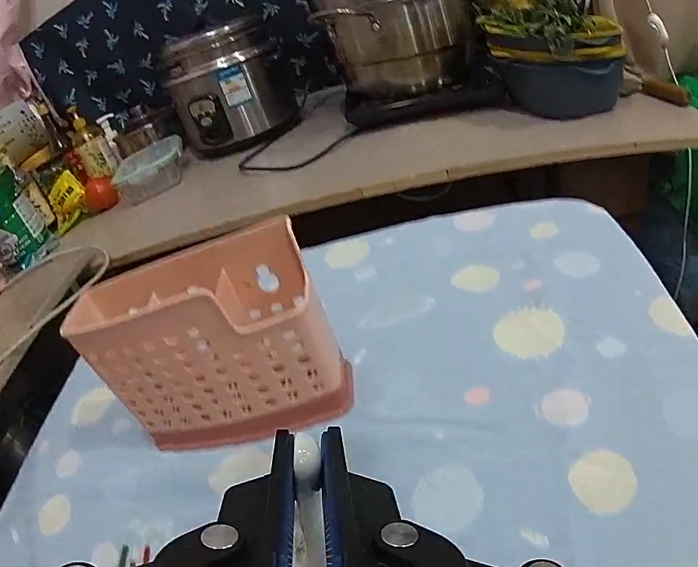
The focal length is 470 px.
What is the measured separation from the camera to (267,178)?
2.421 feet

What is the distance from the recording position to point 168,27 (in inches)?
39.16

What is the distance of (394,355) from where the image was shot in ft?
1.284

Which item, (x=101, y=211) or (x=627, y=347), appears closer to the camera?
(x=627, y=347)

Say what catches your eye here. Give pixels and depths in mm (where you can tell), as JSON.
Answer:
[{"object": "steel steamer pot", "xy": [382, 5], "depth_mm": 646}, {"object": "blue spotted tablecloth", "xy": [570, 427], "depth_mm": 285}, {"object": "rice cooker", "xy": [231, 88], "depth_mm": 821}, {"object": "white ceramic spoon", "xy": [307, 461]}, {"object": "holder", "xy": [216, 344], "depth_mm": 305}]

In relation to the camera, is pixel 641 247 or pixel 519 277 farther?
pixel 641 247

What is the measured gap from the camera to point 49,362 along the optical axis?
684 mm

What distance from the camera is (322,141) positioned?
81.2 cm

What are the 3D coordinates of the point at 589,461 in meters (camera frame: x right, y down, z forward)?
(0.160, 0.111, 0.260)

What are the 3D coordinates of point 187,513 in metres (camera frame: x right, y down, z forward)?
(-0.124, 0.177, 0.315)

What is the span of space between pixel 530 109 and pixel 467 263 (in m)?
0.387

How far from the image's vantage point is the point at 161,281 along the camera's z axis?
347 mm

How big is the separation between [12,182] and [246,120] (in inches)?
19.23

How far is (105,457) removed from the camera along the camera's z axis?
0.386 m

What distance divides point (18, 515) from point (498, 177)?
2.521 feet

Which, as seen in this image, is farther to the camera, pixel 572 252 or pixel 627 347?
pixel 572 252

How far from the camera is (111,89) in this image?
1.105 meters

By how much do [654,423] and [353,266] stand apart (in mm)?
349
